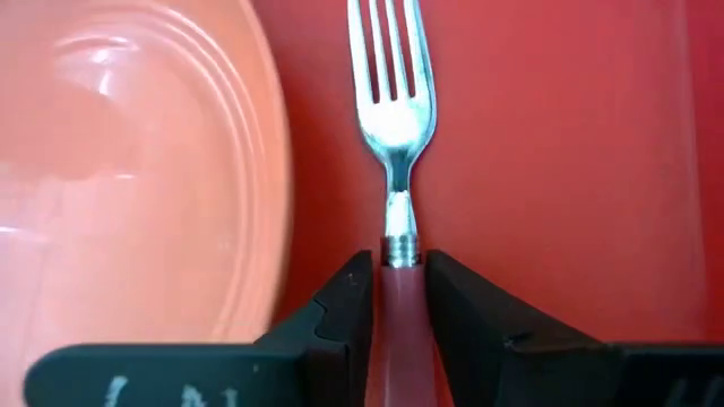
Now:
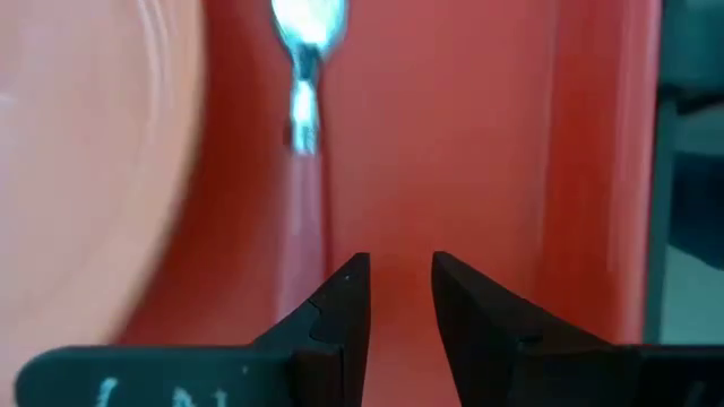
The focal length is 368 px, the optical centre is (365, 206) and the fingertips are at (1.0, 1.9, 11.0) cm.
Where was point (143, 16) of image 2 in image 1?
[229, 121]
